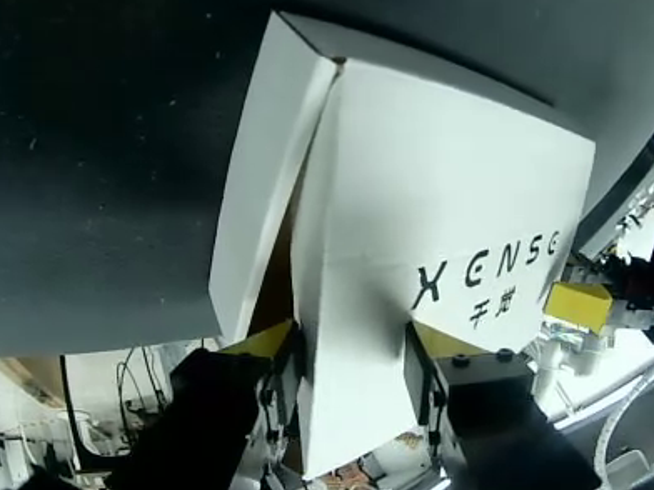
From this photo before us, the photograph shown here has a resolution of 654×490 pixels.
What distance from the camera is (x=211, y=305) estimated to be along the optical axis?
19.7 centimetres

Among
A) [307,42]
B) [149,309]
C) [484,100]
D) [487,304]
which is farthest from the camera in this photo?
[149,309]

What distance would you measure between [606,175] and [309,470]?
1.772 ft

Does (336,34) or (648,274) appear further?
(648,274)

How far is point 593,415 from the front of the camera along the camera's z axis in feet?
10.517

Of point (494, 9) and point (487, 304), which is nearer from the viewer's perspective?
point (494, 9)

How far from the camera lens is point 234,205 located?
0.123 m

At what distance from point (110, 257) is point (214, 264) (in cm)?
4.9

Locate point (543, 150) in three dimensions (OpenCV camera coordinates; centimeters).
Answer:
(9.4, -3.9, 12.8)

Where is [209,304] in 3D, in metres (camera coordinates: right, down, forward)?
(-0.068, 0.035, 0.194)

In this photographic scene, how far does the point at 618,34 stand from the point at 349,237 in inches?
9.58

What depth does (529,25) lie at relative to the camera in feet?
0.390

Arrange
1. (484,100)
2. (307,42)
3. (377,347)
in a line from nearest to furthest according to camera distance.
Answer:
(307,42) → (484,100) → (377,347)

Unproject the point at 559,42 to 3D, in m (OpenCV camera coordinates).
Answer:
(0.125, -0.106, 0.135)

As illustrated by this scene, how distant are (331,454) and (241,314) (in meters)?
0.068

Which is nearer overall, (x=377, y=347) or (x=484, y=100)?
(x=484, y=100)

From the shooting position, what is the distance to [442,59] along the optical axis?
12.0 cm

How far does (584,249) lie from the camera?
989mm

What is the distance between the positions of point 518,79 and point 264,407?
0.182 m

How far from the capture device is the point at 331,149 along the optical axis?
3.08 inches

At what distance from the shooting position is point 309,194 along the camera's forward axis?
0.089 meters

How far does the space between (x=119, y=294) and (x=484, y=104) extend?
0.177 meters

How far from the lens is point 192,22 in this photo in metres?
0.075
